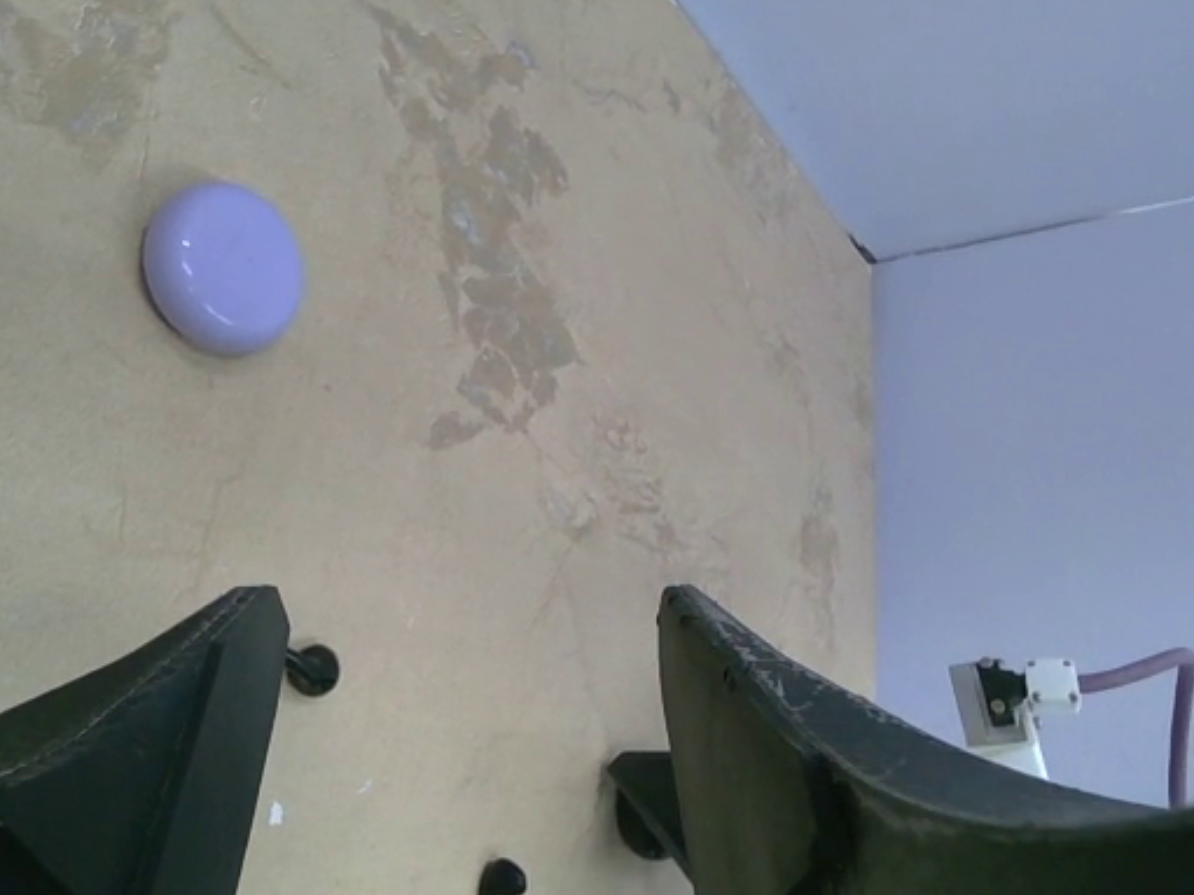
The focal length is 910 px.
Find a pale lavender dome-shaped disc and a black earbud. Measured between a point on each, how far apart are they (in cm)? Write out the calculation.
Pale lavender dome-shaped disc: pixel (225, 272), depth ≈ 25.7 cm
Black earbud: pixel (505, 879), depth ≈ 34.9 cm
Offset across the image ≈ 22.9 cm
Depth offset = 34.9 - 25.7 = 9.2 cm
Total distance = sqrt(offset across the image^2 + depth offset^2) = sqrt(22.9^2 + 9.2^2) = 24.7 cm
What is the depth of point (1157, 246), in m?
0.768
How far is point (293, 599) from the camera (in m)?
0.291
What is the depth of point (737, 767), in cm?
9.9
